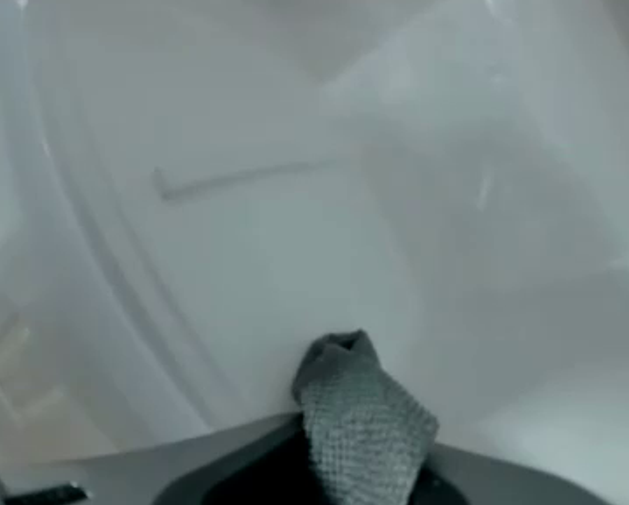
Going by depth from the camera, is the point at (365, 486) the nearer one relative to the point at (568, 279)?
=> Yes.
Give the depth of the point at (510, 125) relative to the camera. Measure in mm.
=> 127 mm.
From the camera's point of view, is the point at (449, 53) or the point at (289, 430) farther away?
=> The point at (449, 53).
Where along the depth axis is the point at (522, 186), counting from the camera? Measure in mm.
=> 133 mm.
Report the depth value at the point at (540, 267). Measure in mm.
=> 135 mm.
